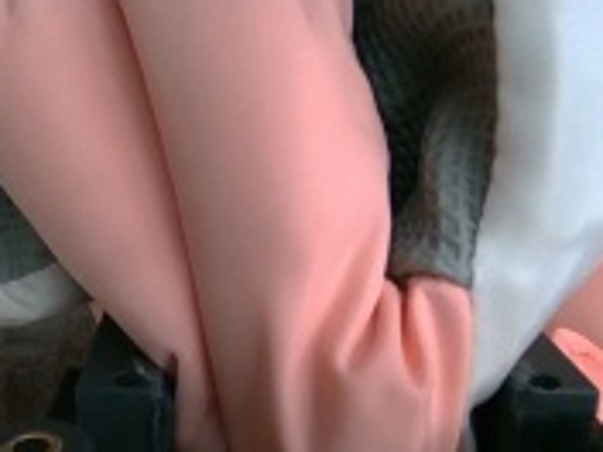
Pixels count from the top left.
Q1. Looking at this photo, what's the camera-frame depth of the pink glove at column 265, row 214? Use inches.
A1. The depth is 2.7 inches.

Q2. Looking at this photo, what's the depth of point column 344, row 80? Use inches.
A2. The depth is 2.8 inches.

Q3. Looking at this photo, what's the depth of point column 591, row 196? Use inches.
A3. The depth is 2.9 inches.

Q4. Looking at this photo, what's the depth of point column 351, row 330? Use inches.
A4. The depth is 2.7 inches.

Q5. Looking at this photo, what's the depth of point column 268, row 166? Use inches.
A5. The depth is 2.6 inches.

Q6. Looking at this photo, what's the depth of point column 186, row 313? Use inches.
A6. The depth is 3.0 inches.

